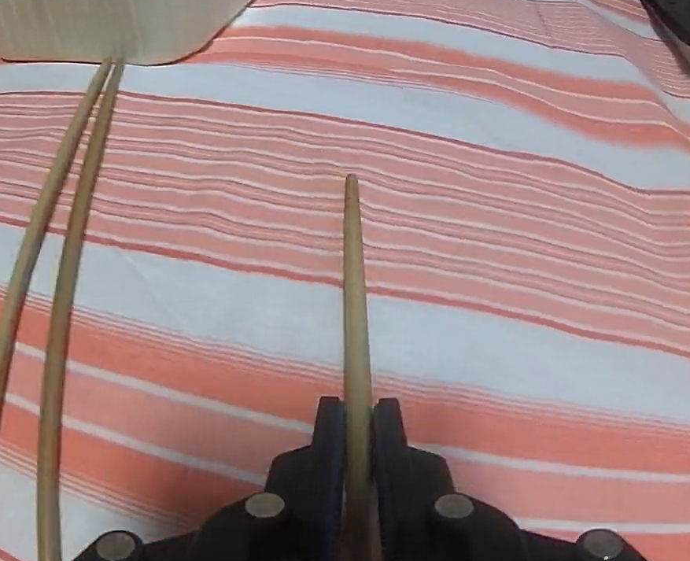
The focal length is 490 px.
(1) Judging from the image, how far is the surface at 95,178 from the surface at 165,203, in cm? Roughly is fine.
Solution: 4 cm
(2) Q: distance between the surface at 11,71 and the surface at 188,350?
1: 22 cm 2: 33 cm
Solution: 1
(3) Does the surface at 544,514 sit beyond the 20 cm mark from the camera?
1: Yes 2: No
Solution: 2
(4) Tell me the distance from the viewpoint to the surface at 188,350.
1: 8 cm 2: 2 cm 3: 4 cm 4: 13 cm
Solution: 4
(5) How far from the camera would you say the surface at 95,178 is?
1: 17 cm 2: 8 cm
Solution: 1
(6) If you stretched a string from the surface at 23,211 straight to the surface at 544,514, how long would it be?
1: 10 cm 2: 21 cm
Solution: 2
(7) From the camera's point of view, is the surface at 165,203 or the surface at 446,119 farther away?
1: the surface at 446,119 2: the surface at 165,203
Solution: 1
(8) What is the distance between the camera and the surface at 23,211?
1: 16 cm 2: 35 cm
Solution: 1
